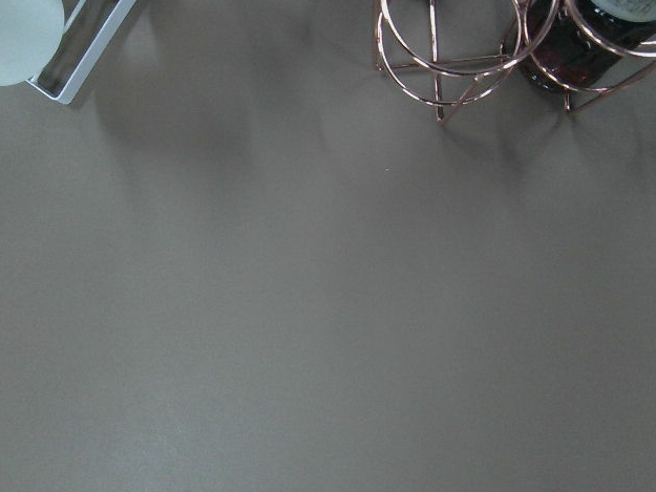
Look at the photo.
Query: Tell me the distance from the camera to the point at (x=432, y=449). Answer in cm. A rough figure will do.
Result: The camera is 36 centimeters from the point at (x=432, y=449).
Query: From this vantage point, how far off is the point at (x=627, y=280) in cm? A rough figure will do.
Result: 35 centimeters.
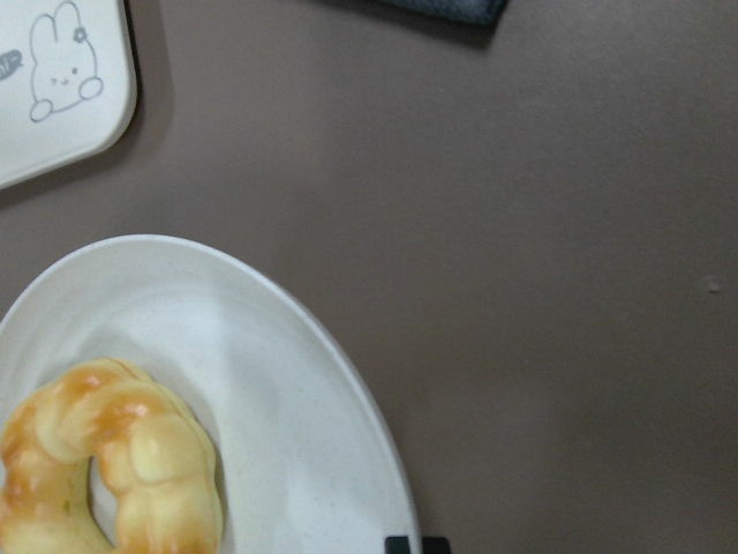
Query: Tell me the distance from the camera to the point at (x=456, y=465). Answer in cm. A rough figure will do.
Result: The camera is 23 centimeters from the point at (x=456, y=465).
Query: From this vantage point, how far off is the point at (x=594, y=95) in cm? A rough figure will do.
Result: 21 centimeters.
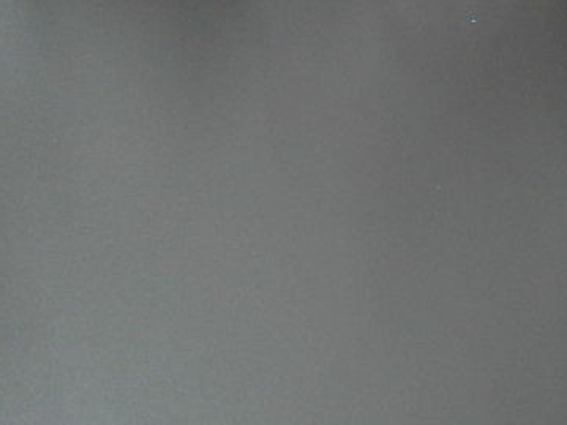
Query: Tell me the distance from the camera to the point at (x=559, y=117). Answer in cm. A rough figure will do.
Result: The camera is 32 centimeters from the point at (x=559, y=117).
Query: From this vantage point, how far off is the point at (x=375, y=147) in cm? A rough figure will do.
Result: 33 centimeters.
